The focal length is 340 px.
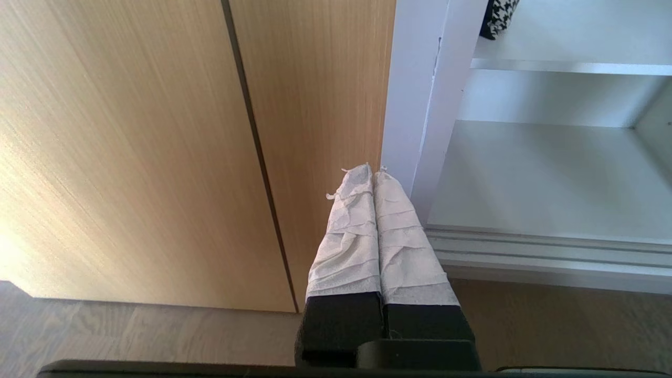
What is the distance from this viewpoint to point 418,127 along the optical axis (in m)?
0.526

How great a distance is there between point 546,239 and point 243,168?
30.42 inches

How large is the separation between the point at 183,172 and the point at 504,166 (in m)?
0.903

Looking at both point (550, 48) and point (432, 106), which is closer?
point (432, 106)

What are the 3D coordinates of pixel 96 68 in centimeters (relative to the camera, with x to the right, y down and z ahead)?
(-26.1, -13.7, 36.9)

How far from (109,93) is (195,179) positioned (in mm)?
147

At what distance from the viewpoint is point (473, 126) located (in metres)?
1.149

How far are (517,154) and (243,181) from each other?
905mm

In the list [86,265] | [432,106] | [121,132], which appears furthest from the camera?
[86,265]

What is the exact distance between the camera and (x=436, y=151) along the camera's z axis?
0.576m

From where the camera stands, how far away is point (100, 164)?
0.476m

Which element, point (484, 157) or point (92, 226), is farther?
point (484, 157)

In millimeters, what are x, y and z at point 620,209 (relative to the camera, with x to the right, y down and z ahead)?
(758, 43, 897)

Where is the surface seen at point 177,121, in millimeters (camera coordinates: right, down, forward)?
(-192, -88, 412)

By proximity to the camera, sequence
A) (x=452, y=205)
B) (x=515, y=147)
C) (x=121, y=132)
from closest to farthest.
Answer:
(x=121, y=132), (x=452, y=205), (x=515, y=147)

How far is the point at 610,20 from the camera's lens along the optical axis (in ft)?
2.148

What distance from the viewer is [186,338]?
768mm

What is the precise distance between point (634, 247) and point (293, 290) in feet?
2.731

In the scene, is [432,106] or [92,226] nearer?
[432,106]

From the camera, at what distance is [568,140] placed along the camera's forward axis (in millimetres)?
1084

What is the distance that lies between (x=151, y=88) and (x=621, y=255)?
1.027 meters

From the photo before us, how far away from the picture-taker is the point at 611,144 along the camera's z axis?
1066 mm

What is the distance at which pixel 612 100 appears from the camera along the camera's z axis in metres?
1.059
